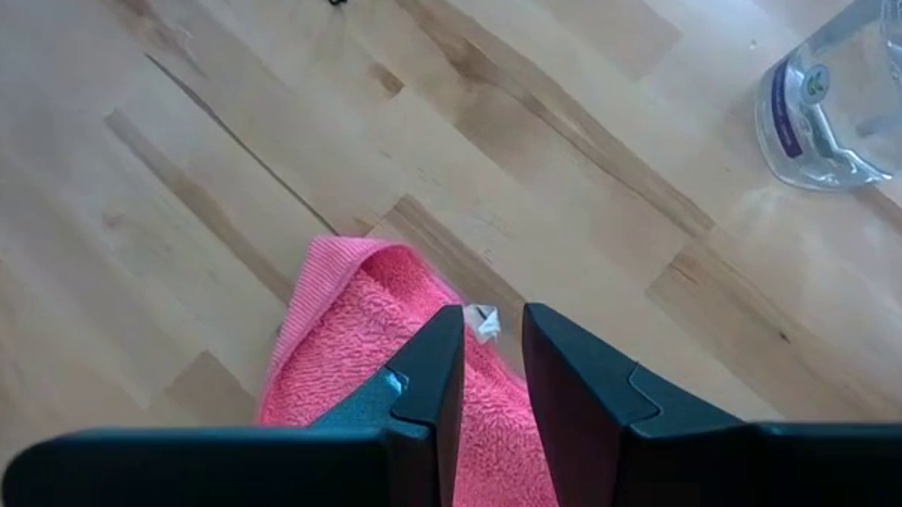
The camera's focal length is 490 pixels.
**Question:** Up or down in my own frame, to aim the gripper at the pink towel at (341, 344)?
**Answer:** Down.

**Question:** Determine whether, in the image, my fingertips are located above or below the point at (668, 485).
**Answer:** Above.

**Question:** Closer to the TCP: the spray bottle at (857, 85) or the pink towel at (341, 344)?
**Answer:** The pink towel.

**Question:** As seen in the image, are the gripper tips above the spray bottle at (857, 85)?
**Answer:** No.

